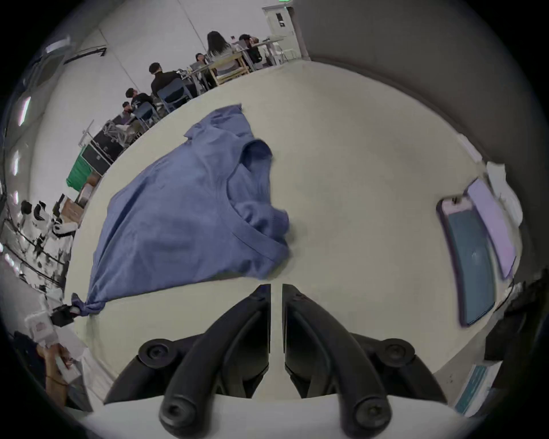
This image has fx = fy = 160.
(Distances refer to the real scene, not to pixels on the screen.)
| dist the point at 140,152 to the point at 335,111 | 37 inches |
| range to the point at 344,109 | 11 inches |
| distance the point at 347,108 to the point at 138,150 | 43 inches |
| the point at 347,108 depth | 12 inches |
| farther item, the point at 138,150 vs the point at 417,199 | The point at 138,150 |
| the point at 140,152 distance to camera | 25 inches |
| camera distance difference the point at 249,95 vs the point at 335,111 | 8 inches |
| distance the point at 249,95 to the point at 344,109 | 15 inches |
